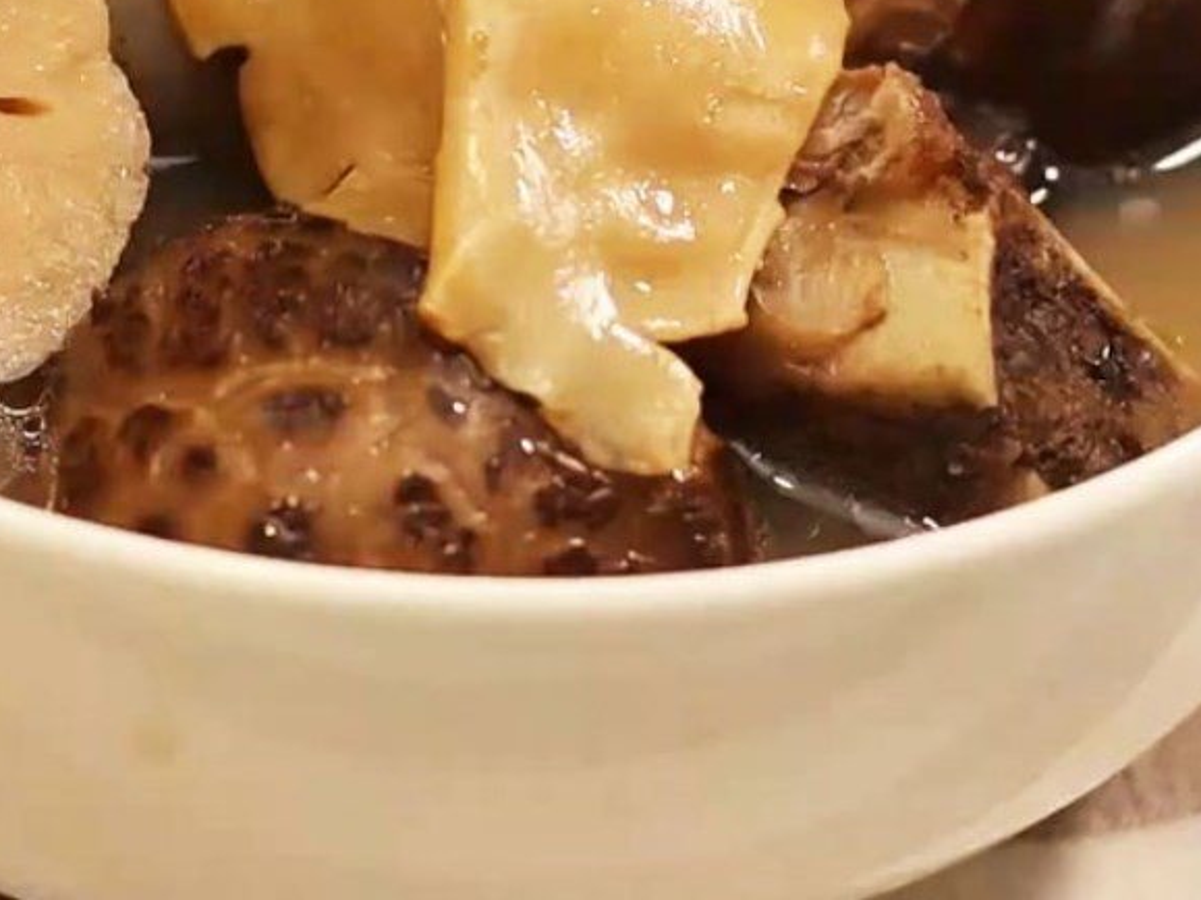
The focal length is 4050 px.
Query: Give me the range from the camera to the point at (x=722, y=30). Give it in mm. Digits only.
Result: 296
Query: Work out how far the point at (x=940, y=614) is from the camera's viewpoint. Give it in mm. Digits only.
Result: 265
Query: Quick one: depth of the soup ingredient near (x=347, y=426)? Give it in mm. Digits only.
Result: 276
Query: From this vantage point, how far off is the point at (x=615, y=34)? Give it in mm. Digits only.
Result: 294
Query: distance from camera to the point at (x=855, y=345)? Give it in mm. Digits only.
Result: 297
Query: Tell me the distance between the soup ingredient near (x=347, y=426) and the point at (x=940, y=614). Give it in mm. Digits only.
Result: 42
